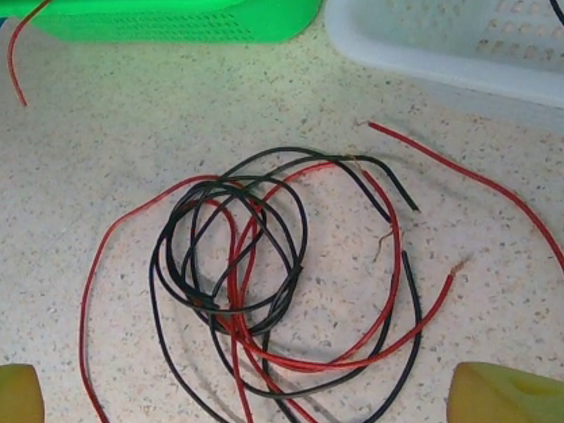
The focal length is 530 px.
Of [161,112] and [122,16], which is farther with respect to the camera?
[161,112]

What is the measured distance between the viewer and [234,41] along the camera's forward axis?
1.372ft

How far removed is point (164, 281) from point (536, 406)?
0.974ft

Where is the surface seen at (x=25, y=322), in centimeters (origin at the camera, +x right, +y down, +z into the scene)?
(-20.9, 9.0, 41.6)

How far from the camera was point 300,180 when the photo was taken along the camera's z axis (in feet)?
1.190

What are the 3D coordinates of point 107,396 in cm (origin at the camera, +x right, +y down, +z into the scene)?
(-12.1, 12.8, 35.9)

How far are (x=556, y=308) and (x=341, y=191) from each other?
0.447 ft

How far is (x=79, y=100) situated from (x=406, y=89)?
1.019 ft

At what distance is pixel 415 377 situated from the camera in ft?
0.951

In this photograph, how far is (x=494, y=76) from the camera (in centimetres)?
22.0

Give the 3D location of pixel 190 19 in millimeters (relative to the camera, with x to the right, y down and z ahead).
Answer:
(-68, -143, 385)

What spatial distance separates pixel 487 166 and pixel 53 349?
0.330m

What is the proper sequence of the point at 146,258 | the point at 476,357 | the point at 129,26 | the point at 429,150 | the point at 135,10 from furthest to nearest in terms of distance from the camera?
the point at 129,26, the point at 146,258, the point at 135,10, the point at 429,150, the point at 476,357

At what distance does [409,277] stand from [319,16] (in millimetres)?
219

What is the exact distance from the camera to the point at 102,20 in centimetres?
42.2

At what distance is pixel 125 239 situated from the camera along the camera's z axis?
1.329 feet

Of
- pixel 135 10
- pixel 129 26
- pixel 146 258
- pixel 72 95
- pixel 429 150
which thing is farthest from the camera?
pixel 72 95

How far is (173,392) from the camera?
341 millimetres

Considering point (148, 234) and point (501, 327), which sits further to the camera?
point (148, 234)

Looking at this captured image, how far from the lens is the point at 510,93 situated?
0.711 feet

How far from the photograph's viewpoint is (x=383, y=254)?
1.055 feet

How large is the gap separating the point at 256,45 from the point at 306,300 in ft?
0.708

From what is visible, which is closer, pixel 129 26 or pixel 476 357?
pixel 476 357
